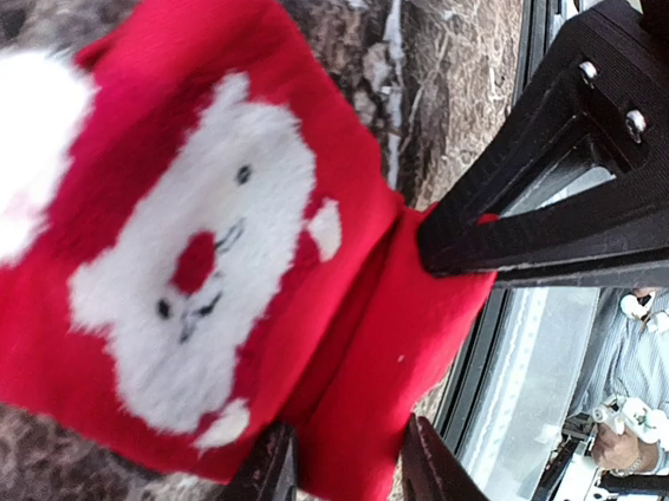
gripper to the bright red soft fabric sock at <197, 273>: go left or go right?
left
